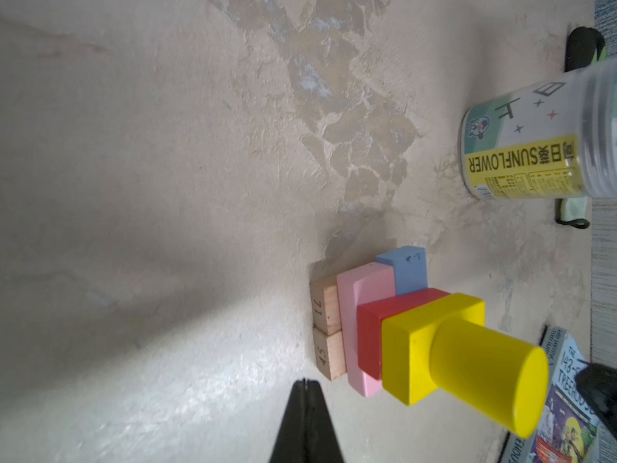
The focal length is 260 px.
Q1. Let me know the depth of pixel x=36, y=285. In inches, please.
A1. 3.6 inches

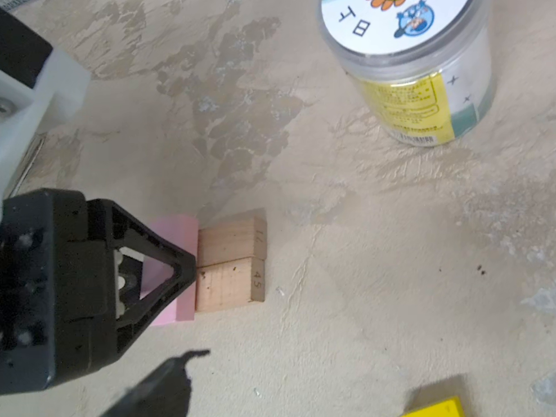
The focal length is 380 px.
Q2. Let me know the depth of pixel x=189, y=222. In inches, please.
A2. 10.5 inches

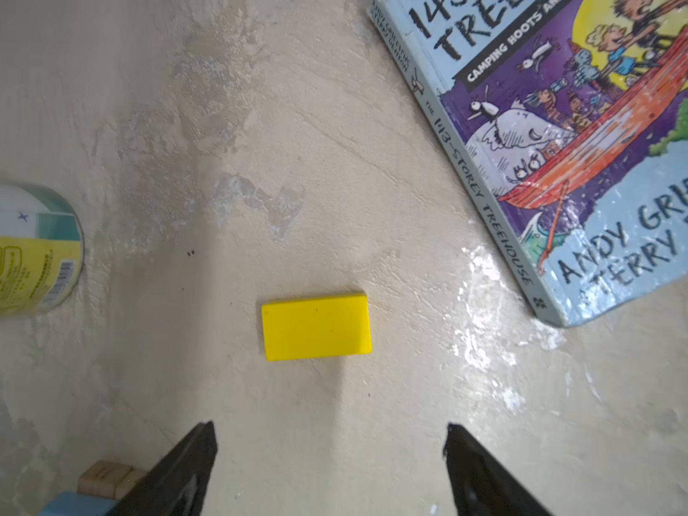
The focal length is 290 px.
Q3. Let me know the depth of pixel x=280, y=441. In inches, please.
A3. 7.1 inches

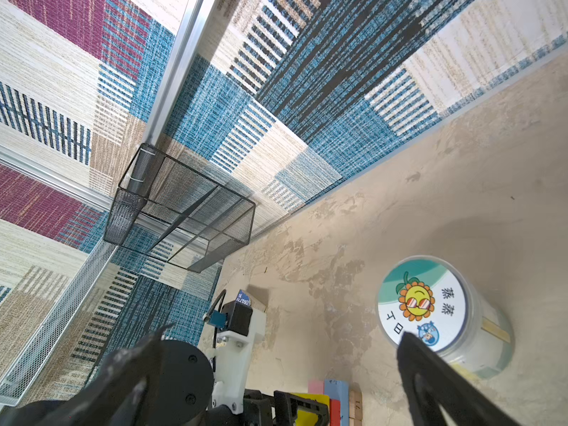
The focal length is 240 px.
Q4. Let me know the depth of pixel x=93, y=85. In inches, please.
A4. 18.7 inches

